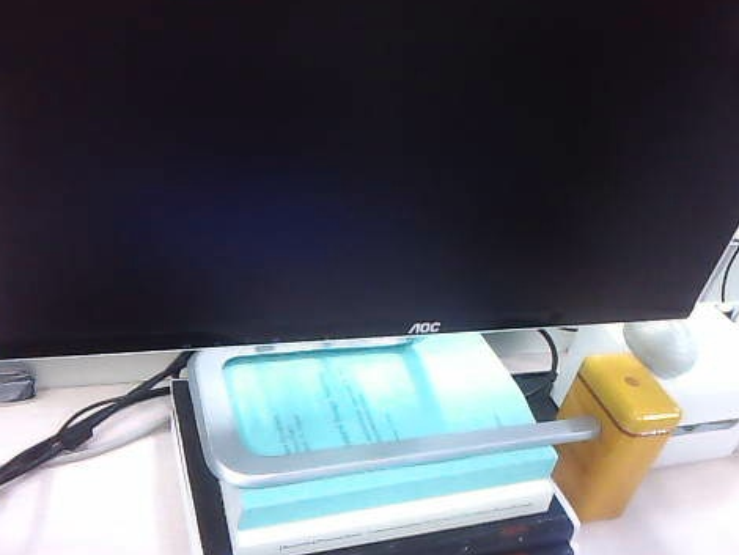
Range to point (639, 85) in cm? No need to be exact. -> 44
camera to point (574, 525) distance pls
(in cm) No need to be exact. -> 57
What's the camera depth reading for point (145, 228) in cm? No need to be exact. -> 40
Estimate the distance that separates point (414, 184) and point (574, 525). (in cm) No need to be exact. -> 32
